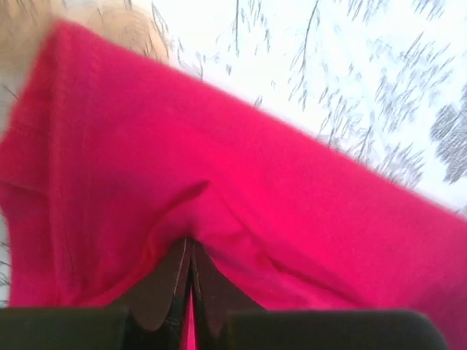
(1) In this image, how far are the gripper's fingertips from the red cloth at pixel (123, 158)? Reply in plain English.
Solution: The straight-line distance between the gripper tips and the red cloth at pixel (123, 158) is 1.8 inches.
